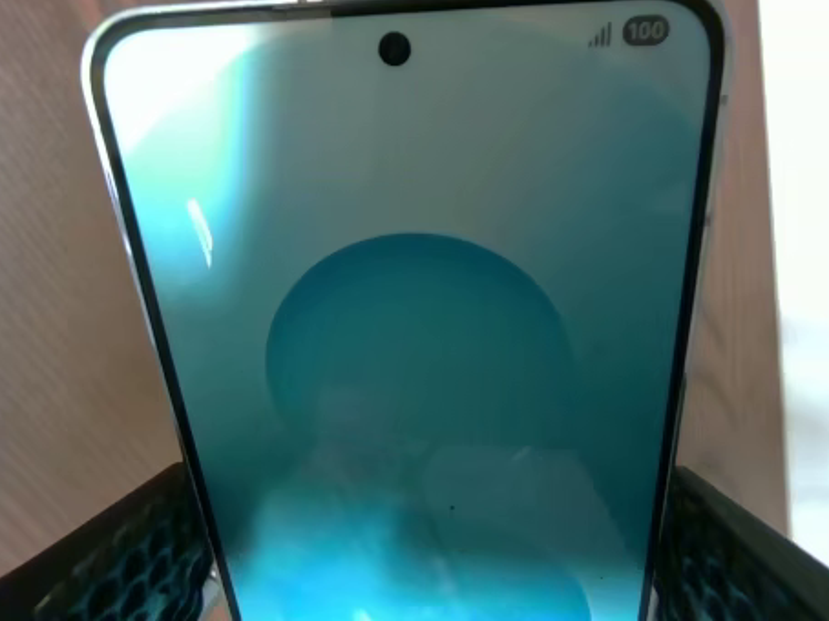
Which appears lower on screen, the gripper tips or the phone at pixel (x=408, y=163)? The gripper tips are lower in the image.
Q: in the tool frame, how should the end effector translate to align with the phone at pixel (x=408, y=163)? Just 0.1 centimetres left and 5.5 centimetres up.
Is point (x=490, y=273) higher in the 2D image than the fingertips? Yes.
